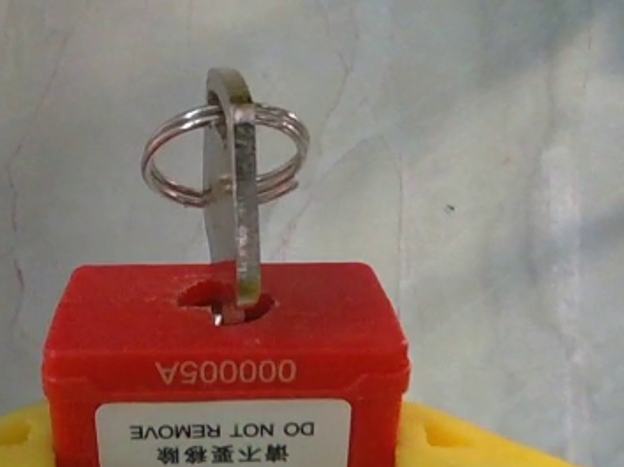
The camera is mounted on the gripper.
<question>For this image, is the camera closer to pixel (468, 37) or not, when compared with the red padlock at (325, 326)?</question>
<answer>No.</answer>
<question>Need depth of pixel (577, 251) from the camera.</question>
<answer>Roughly 261 mm from the viewpoint.</answer>
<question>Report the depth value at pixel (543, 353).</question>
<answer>I'd say 253 mm.</answer>
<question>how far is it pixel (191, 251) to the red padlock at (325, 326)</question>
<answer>I'd say 191 mm.</answer>
